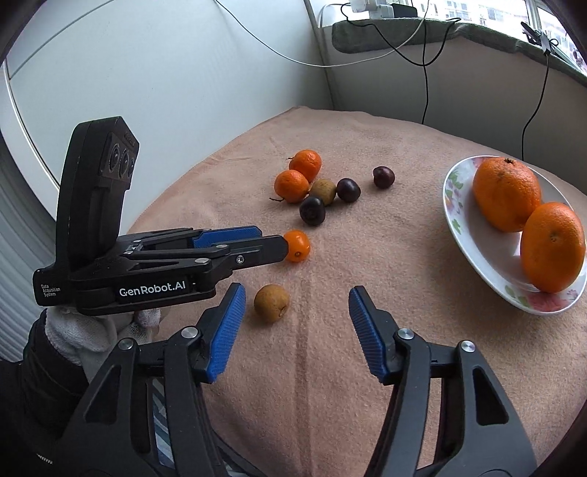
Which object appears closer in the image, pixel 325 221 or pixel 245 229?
pixel 245 229

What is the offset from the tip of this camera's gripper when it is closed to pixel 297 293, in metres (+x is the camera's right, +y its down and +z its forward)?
(0.001, 0.011, 0.039)

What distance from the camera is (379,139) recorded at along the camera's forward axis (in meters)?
0.287

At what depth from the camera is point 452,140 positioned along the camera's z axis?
0.250m

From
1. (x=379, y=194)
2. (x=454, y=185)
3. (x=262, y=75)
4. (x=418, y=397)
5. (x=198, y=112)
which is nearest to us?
(x=418, y=397)

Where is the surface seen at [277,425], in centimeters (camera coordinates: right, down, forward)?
(-1.1, 12.2, 10.3)

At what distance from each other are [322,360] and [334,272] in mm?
69

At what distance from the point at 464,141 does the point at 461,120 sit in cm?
14.8

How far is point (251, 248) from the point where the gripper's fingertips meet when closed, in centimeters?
3.9

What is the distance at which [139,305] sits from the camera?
0.272ft

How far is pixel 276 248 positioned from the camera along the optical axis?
5.97 inches

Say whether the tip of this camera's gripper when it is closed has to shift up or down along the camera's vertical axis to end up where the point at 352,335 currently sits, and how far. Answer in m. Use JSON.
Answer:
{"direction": "down", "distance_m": 0.033}

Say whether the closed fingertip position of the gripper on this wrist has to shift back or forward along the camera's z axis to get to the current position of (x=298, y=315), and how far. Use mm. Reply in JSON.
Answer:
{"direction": "forward", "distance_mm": 27}

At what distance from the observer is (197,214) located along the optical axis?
0.279 metres

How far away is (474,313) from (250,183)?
285 millimetres

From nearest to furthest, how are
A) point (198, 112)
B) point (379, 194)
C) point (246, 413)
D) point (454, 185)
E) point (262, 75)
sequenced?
point (246, 413)
point (454, 185)
point (379, 194)
point (198, 112)
point (262, 75)

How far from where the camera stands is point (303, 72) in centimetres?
44.0

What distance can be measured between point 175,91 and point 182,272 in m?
0.338

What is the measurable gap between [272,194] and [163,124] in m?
0.227

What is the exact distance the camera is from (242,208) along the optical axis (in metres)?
0.259

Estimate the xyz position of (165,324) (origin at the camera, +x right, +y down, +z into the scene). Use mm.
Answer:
(-124, 89, 177)

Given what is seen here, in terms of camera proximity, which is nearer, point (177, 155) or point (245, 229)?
point (245, 229)

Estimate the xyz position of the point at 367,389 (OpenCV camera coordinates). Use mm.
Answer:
(44, 96, 108)

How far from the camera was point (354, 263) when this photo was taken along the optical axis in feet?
0.565

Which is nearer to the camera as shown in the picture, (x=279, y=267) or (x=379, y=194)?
(x=279, y=267)

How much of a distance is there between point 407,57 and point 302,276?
46.5 centimetres

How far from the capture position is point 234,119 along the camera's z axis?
1.247 feet
